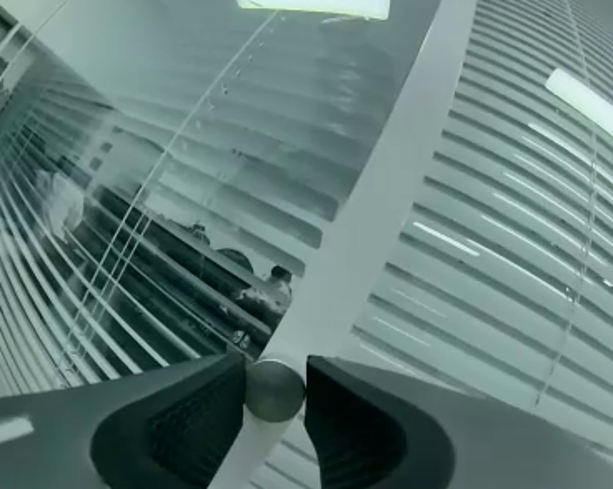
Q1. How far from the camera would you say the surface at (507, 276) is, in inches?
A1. Looks like 5.1 inches.

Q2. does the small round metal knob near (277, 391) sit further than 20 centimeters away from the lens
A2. no

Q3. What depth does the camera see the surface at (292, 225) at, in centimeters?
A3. It's roughly 16.7 centimeters from the lens.

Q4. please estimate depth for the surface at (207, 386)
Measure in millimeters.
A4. Approximately 79 millimeters.

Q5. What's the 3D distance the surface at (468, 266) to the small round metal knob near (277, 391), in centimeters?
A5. 12.3 centimeters or so.

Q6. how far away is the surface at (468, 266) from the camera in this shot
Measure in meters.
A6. It's about 0.133 meters away.

